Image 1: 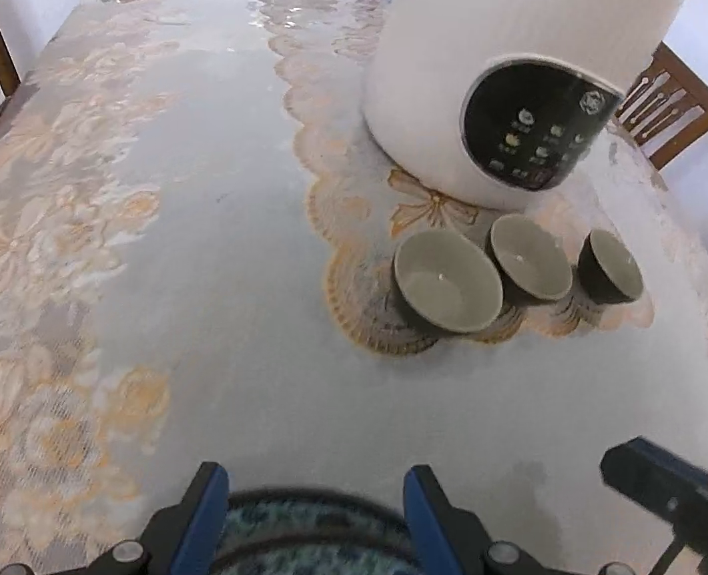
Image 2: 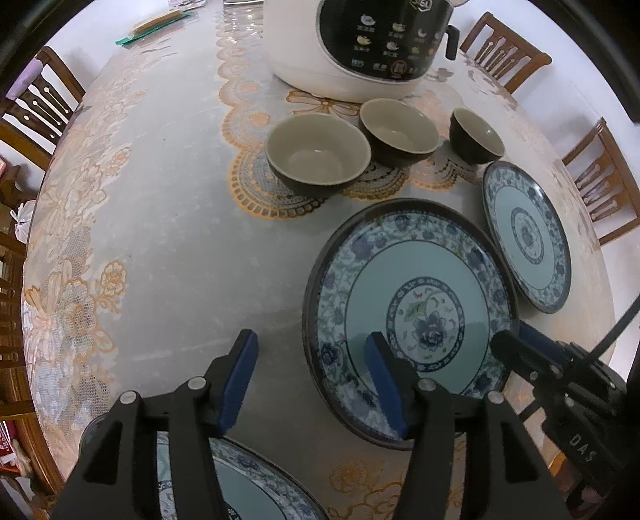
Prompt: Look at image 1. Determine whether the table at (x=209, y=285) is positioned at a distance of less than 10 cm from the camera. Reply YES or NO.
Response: NO

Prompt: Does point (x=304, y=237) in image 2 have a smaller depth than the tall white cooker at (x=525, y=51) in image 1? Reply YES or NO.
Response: YES

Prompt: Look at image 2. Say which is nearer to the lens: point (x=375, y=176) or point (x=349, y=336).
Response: Point (x=349, y=336)

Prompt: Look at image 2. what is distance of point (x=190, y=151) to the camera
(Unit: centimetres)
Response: Approximately 15.7 cm

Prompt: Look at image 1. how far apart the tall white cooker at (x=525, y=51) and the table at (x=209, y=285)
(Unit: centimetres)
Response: Approximately 20.5 cm

